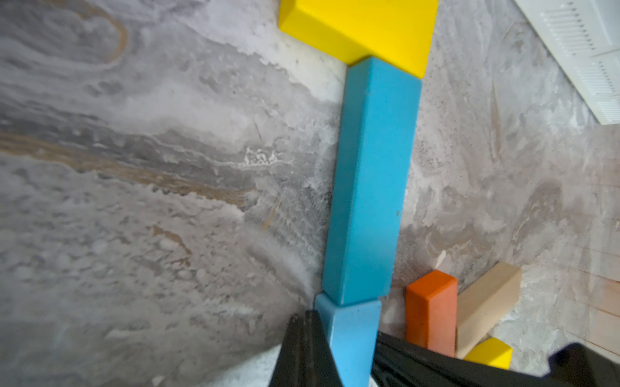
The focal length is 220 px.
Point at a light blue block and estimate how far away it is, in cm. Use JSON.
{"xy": [382, 90], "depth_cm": 7.9}
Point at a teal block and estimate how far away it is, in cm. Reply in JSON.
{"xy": [349, 323], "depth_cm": 8.9}
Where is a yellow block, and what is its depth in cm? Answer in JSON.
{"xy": [356, 30], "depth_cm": 7.0}
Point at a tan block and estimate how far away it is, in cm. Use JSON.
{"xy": [487, 300], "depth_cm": 15.1}
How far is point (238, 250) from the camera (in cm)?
8.0
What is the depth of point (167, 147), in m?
0.07
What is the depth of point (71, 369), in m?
0.06
